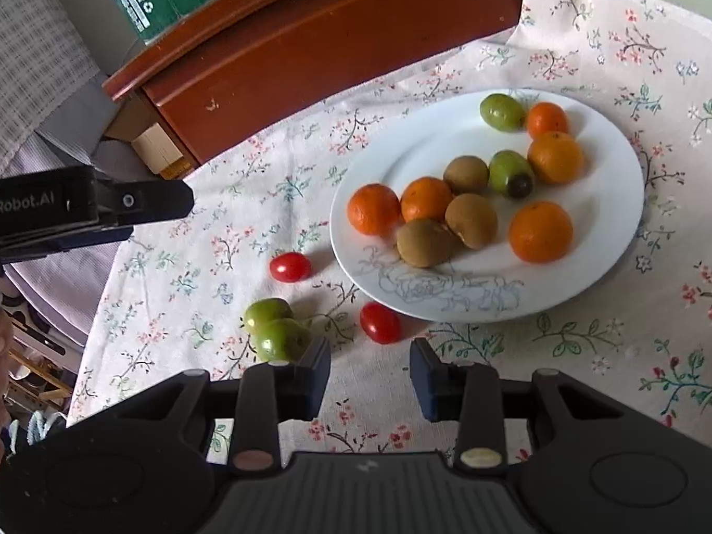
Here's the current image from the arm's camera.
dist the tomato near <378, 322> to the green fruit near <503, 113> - 17.0 cm
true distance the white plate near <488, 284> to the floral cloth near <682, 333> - 10.6 cm
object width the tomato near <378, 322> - 2.0 cm
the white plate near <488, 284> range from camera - 19.0 cm
